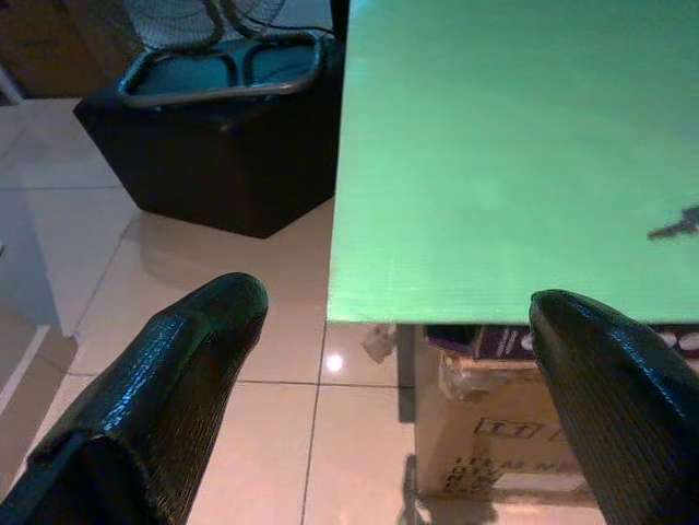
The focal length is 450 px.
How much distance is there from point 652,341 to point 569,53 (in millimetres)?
411

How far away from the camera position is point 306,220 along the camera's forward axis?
1019mm

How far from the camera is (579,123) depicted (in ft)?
1.116

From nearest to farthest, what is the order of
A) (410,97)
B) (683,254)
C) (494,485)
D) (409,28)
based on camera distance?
(683,254)
(410,97)
(409,28)
(494,485)

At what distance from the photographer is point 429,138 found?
1.113 ft

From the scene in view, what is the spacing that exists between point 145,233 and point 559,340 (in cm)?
110.1

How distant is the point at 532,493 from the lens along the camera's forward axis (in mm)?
580

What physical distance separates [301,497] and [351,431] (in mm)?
126

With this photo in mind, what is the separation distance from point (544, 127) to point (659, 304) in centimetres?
16.0

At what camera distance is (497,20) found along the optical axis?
442 millimetres

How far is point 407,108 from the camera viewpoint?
364mm

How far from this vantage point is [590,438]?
0.075 m

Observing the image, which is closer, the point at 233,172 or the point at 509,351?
the point at 509,351

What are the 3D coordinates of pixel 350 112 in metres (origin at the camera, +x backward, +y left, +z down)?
(-0.365, 0.004, -0.122)

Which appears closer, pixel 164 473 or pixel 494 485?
pixel 164 473

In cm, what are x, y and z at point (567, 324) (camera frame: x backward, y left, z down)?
(-8.4, -4.0, 1.2)

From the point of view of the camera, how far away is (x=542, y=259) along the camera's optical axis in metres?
0.267
